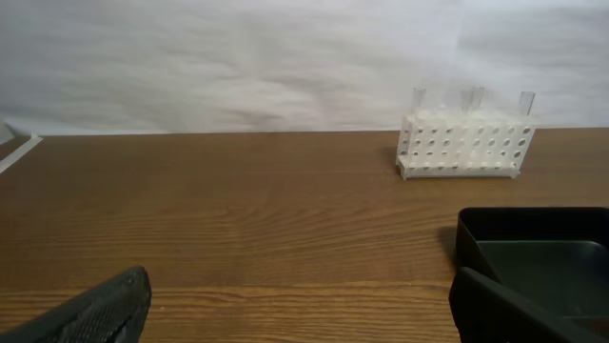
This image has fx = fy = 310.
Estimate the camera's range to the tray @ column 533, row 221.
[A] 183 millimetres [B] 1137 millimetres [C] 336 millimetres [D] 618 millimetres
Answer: C
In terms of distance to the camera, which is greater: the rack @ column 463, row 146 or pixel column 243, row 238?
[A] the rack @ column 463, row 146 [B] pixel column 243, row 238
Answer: A
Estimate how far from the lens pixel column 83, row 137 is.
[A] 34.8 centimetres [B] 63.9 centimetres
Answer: B
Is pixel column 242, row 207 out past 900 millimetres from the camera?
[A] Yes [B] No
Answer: B
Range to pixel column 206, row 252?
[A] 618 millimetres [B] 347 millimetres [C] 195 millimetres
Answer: B
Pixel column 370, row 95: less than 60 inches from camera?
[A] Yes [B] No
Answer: A
